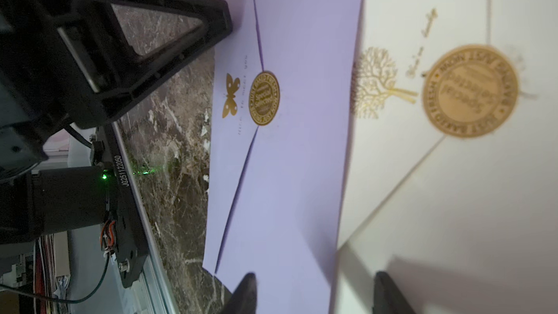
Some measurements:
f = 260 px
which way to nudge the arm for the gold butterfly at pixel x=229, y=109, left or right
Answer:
Left.
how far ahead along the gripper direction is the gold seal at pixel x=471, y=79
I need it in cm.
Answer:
1.4 centimetres.
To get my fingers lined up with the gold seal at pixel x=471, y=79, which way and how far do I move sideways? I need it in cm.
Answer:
Right 4.6 centimetres.
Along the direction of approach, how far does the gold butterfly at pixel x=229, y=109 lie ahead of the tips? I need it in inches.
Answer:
3.5 inches.
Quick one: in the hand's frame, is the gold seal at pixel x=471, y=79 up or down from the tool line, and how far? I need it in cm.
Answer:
Up 6.8 centimetres.
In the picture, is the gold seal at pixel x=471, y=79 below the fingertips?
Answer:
No.
